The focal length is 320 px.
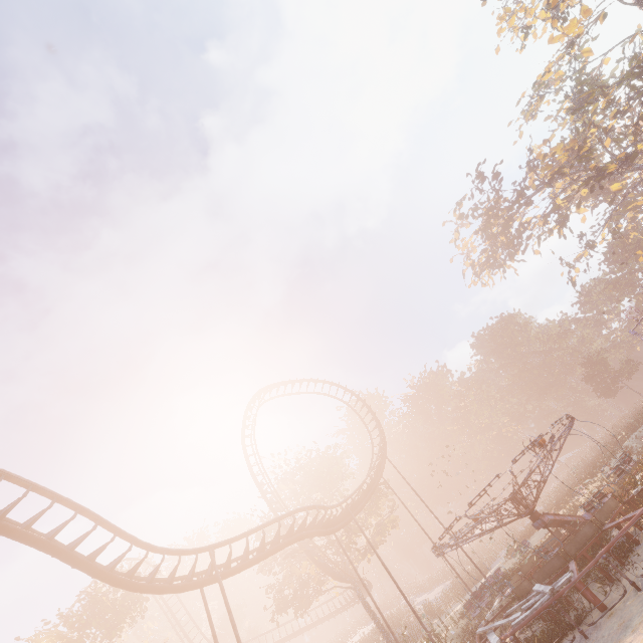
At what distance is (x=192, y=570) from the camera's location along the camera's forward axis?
14.3m

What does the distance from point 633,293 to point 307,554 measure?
6549 cm

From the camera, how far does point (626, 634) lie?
772cm

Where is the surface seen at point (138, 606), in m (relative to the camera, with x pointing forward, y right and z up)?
(26.97, -15.38, -23.89)

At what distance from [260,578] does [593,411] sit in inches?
3357

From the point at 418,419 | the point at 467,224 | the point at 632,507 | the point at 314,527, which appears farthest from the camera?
the point at 418,419

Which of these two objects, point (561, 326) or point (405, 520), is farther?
point (405, 520)

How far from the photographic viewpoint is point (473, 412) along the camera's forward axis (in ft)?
250

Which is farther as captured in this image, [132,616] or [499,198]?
[499,198]

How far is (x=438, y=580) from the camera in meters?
47.8

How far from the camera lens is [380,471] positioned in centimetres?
2831

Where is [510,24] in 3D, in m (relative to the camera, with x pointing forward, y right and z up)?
(37.03, 21.81, 34.20)

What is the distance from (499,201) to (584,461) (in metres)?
41.4

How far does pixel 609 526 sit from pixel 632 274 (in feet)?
198

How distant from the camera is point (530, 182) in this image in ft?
112

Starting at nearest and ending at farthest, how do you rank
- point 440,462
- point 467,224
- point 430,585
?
point 467,224, point 430,585, point 440,462

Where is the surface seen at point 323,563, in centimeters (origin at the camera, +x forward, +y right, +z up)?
(2934, 14, -2205)

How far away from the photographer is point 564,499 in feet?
94.2

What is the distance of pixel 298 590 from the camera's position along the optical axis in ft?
99.2

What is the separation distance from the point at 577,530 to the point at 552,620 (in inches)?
217

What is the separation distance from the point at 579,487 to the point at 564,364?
51183 mm

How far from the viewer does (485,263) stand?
38406 millimetres

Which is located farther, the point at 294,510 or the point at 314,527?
the point at 314,527
